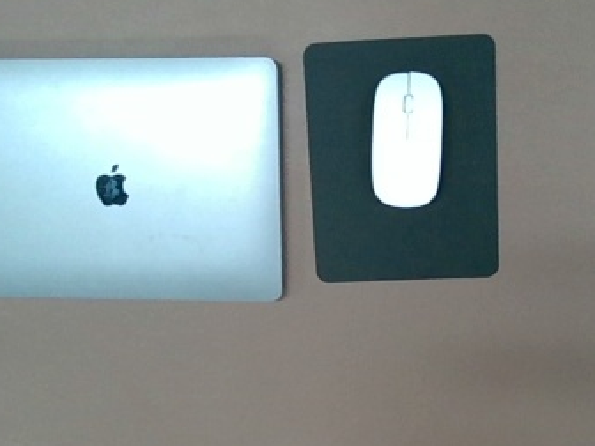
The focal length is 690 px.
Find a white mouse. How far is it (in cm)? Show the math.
Position in the image: (406, 133)
Opposite edges: (407, 71), (407, 207)
Size in the image = 207 - 71 = 136 px
True size ≈ 11.5 cm
Depth = focal length * true size / size in the image = 690 * 11.5 / 136 = 58.3 cm
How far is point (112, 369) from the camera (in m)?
0.650
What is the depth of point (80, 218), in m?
0.619
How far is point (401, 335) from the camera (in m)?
0.633
